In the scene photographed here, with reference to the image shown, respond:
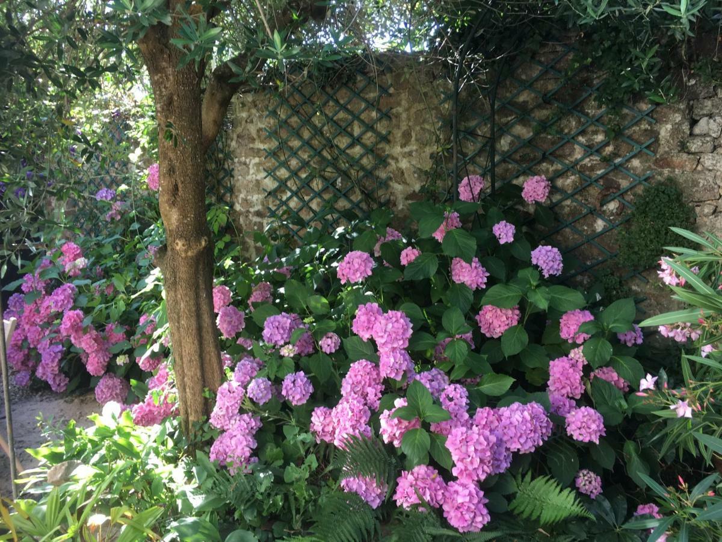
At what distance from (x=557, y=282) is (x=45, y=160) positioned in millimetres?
2666

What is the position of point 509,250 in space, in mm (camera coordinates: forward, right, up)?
(2998, 777, 109)

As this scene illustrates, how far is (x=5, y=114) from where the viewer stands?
2.32 metres

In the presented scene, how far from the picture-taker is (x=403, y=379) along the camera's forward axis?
220cm

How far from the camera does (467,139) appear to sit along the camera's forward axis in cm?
352

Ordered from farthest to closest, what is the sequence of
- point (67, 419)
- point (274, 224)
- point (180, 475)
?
point (274, 224) → point (67, 419) → point (180, 475)

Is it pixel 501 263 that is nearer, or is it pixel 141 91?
pixel 501 263

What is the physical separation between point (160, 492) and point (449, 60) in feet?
8.65

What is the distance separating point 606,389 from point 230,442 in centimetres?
151

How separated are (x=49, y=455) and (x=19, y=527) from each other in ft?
2.00

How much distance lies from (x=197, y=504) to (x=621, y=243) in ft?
7.83

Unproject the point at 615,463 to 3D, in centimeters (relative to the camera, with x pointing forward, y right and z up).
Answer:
(237, 105, -80)

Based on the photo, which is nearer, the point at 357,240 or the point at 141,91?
the point at 357,240

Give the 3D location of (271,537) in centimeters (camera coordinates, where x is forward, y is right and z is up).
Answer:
(206, -32, -96)

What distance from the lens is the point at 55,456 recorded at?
2340 millimetres

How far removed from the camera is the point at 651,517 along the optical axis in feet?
6.22

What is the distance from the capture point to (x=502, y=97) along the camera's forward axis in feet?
11.1

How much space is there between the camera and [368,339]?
234cm

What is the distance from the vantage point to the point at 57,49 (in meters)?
2.17

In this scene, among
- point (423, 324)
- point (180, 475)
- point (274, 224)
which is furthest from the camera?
point (274, 224)

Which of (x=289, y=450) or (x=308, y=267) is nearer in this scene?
(x=289, y=450)

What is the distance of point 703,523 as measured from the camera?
5.46 feet

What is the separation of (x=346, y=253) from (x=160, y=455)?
60.1 inches
